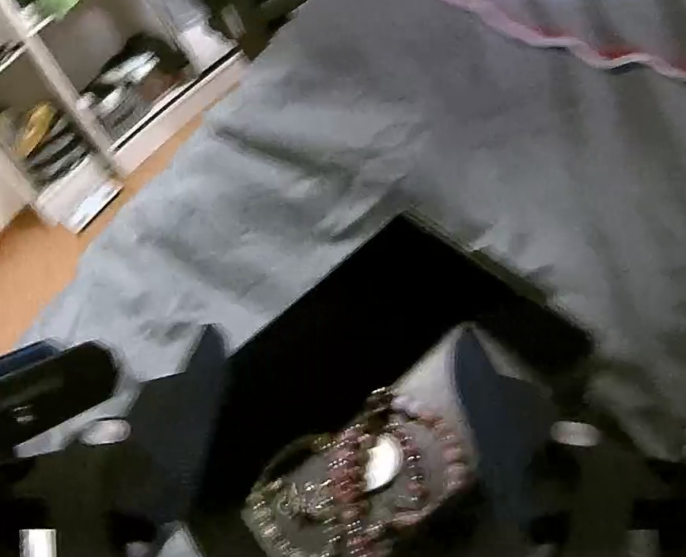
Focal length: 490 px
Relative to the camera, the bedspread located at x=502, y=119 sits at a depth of 31.0 centimeters.
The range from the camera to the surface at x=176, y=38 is 191.7 centimeters.
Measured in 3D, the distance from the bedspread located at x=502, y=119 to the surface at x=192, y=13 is 126.4 centimeters.
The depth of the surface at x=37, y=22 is 149.0 centimeters.
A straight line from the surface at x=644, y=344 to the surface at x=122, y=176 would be 209.6 centimeters long.
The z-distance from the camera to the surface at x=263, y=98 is 31.6 centimeters.
